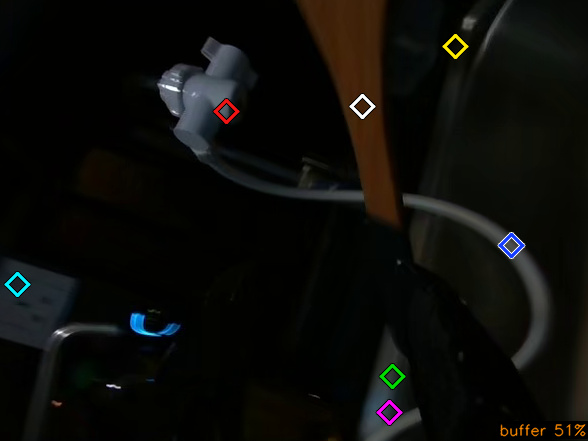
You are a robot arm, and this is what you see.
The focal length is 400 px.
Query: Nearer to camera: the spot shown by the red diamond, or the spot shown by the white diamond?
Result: The spot shown by the white diamond.
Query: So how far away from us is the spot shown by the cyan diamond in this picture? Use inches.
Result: ~17.2 inches.
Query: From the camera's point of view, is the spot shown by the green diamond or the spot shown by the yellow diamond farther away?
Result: The spot shown by the yellow diamond.
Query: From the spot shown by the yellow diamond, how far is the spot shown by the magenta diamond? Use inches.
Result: ~16.9 inches.
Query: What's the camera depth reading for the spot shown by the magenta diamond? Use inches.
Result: ~14.1 inches.
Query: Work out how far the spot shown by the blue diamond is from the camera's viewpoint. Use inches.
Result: ~15.9 inches.
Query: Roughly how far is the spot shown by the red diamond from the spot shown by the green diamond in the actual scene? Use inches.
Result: ~11.1 inches.
